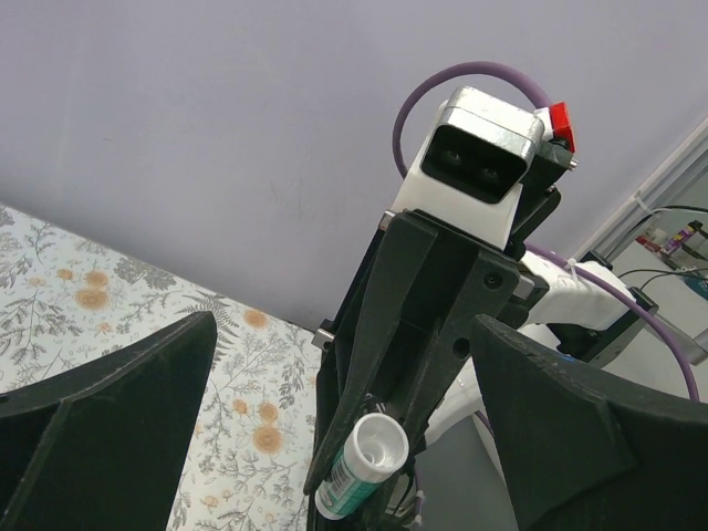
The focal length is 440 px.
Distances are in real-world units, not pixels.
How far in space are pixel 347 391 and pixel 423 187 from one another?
0.102 meters

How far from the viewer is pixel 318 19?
538 mm

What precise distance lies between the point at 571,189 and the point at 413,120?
0.904ft

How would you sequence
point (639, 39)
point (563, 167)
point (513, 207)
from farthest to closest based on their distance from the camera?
1. point (639, 39)
2. point (513, 207)
3. point (563, 167)

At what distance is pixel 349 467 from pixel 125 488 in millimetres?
78

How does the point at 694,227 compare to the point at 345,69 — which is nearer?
the point at 345,69

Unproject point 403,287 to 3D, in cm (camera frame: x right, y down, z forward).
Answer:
(2.6, 0.8, 19.4)

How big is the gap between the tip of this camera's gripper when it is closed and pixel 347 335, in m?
0.083

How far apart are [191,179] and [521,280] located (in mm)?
562

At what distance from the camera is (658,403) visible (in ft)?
0.238

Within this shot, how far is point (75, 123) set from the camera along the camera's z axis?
0.608m

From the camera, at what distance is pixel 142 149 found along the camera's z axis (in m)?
0.627

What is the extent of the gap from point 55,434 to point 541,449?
94 mm

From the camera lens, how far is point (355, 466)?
14.4 centimetres

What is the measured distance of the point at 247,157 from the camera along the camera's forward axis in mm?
632

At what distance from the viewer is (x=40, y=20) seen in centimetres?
54.3

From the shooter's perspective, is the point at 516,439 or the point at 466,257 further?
the point at 466,257

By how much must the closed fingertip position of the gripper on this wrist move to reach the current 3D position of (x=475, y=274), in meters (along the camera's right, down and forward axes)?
(0.059, -0.016, 0.042)

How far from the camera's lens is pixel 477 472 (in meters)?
0.690

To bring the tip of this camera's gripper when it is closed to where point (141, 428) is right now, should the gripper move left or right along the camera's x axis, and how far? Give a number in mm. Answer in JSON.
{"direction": "left", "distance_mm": 44}

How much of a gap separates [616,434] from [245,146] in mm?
620

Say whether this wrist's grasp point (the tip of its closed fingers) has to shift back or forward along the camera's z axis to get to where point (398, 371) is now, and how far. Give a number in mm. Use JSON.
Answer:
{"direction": "forward", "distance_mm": 47}

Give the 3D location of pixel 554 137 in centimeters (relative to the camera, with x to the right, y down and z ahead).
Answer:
(9.4, -5.9, 19.3)

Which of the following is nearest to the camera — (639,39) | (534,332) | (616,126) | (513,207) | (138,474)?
(138,474)

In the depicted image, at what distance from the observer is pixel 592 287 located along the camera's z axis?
16.32 inches

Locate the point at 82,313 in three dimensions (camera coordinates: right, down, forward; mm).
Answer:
(-343, 57, 560)
